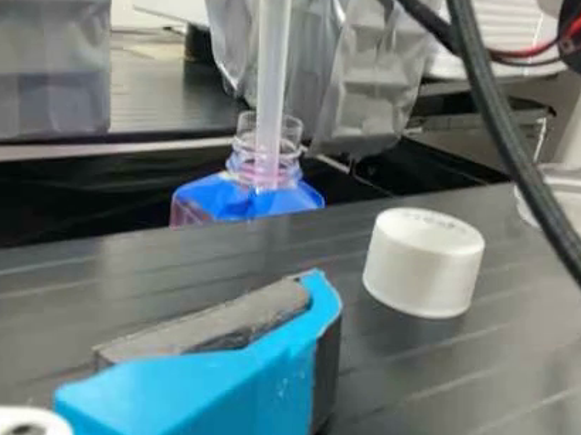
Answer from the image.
What depth does the camera see the white cap at pixel 425,254 at?
[A] 35.8 centimetres [B] 20.9 centimetres [C] 12.2 centimetres
B
Determine the physical width of the white cap at pixel 425,254.
[A] 3.7 centimetres [B] 2.2 centimetres
A
How far away does the bottle at pixel 230,194 sit from the point where this was shot?
[A] 31.2 centimetres [B] 3.2 centimetres [C] 14.7 centimetres [D] 6.9 centimetres
A
